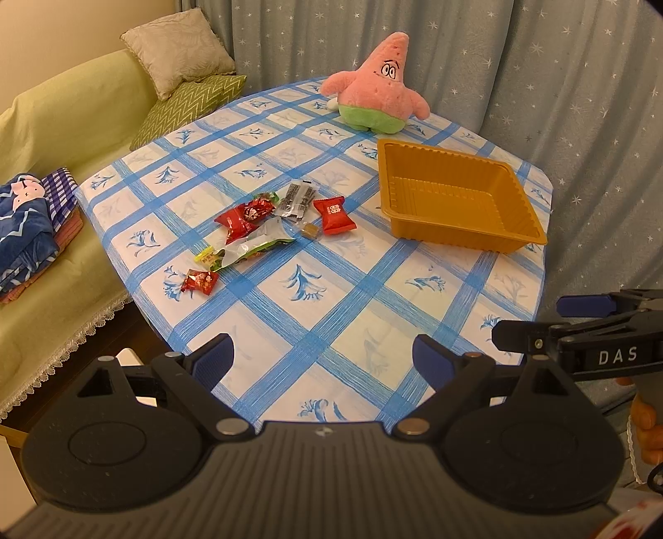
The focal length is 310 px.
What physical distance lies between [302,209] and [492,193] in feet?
1.256

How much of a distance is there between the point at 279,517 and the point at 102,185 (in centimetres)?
65.5

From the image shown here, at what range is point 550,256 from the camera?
872mm

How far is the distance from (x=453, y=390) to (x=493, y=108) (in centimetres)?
95.8

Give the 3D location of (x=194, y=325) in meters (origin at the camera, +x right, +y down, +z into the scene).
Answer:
(-0.150, 0.074, 0.335)

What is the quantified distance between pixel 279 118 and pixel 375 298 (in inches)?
20.48

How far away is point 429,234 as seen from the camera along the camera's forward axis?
435 mm

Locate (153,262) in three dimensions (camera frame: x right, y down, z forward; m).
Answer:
(-0.237, 0.000, 0.387)

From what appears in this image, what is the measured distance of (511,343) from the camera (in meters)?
0.156

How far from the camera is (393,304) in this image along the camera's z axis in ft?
1.238

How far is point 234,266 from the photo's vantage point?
395 millimetres

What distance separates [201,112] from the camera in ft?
3.309

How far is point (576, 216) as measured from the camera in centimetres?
72.6

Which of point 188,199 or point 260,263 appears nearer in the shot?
point 260,263

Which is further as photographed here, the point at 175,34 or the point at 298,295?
the point at 175,34

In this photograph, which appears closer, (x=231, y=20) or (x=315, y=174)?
(x=315, y=174)

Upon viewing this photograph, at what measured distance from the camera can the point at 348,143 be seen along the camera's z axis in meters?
0.621
